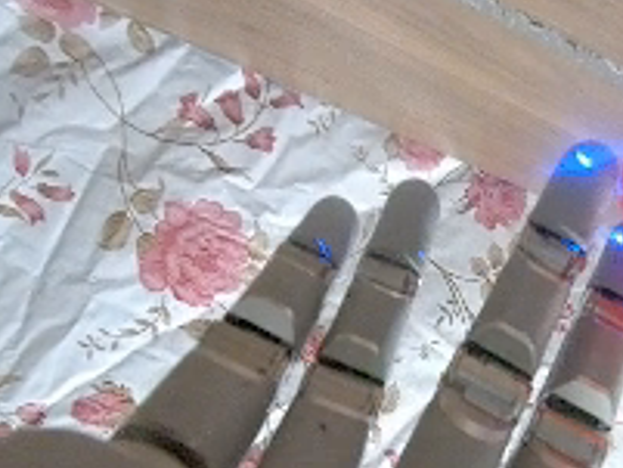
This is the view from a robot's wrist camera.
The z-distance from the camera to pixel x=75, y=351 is 56.2 centimeters.
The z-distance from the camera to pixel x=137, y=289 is 57.3 centimeters.
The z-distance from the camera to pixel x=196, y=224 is 58.3 centimeters.
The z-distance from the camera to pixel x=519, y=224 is 63.4 centimeters.
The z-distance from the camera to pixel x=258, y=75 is 59.9 centimeters.
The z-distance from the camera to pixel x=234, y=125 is 59.4 centimeters.
